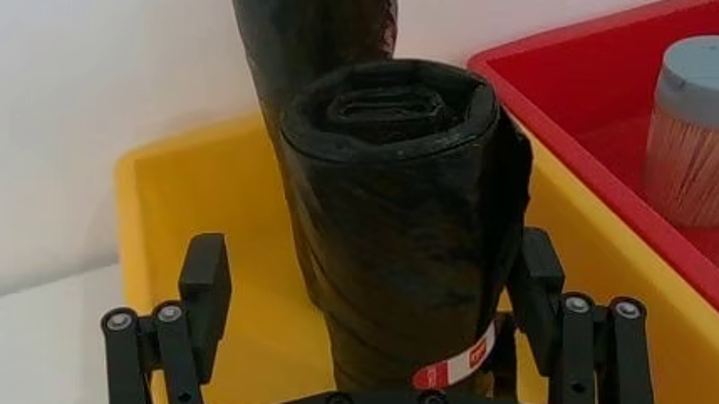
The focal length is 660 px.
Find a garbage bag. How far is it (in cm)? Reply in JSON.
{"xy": [406, 156], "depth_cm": 13.1}
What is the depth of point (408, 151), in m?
0.132
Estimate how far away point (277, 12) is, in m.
0.213
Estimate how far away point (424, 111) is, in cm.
14.3
